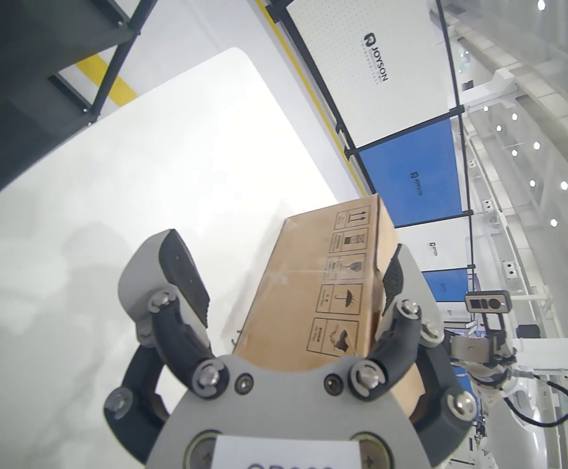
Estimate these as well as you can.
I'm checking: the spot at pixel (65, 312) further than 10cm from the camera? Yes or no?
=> yes
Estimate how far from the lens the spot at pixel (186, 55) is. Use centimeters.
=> 96.9cm
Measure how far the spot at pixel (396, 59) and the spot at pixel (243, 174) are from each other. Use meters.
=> 2.207m
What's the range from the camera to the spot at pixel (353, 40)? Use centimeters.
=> 169.9cm
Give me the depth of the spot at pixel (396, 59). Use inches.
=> 67.6in
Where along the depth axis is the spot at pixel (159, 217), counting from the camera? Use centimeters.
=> 21.3cm
